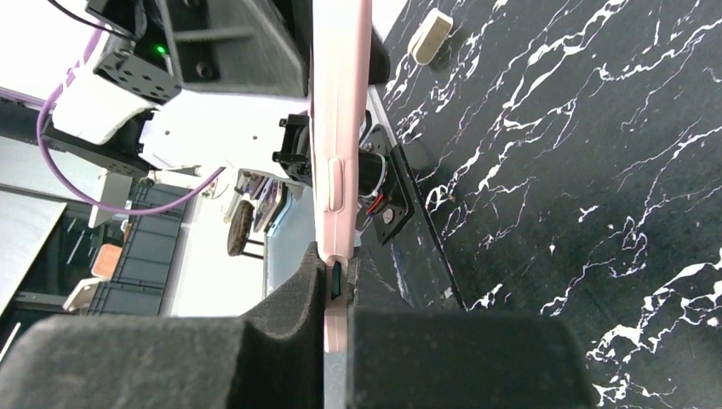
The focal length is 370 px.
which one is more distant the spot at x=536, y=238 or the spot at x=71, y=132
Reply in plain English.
Of the spot at x=536, y=238 and the spot at x=71, y=132, the more distant from the viewpoint is the spot at x=71, y=132.
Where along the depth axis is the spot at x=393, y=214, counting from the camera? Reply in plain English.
From where the picture was taken, the spot at x=393, y=214 is about 467 millimetres away.
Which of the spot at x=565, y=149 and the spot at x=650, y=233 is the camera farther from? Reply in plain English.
Comparing the spot at x=565, y=149 with the spot at x=650, y=233, the object at greater depth is the spot at x=565, y=149.
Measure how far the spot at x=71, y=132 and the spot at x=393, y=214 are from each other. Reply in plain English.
The segment joining the spot at x=71, y=132 and the spot at x=393, y=214 has a length of 390 millimetres.
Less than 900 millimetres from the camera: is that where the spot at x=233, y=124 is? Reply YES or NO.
YES
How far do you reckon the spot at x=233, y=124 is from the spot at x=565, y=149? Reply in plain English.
Straight-line distance, the spot at x=233, y=124 to the spot at x=565, y=149: 367 millimetres.
